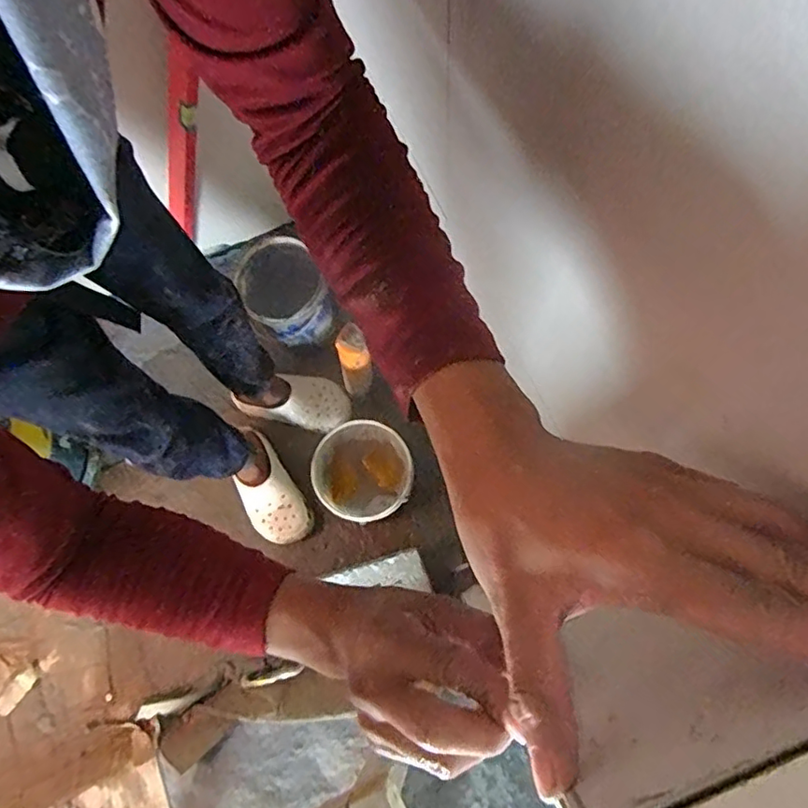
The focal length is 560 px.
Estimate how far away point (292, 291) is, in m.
1.038
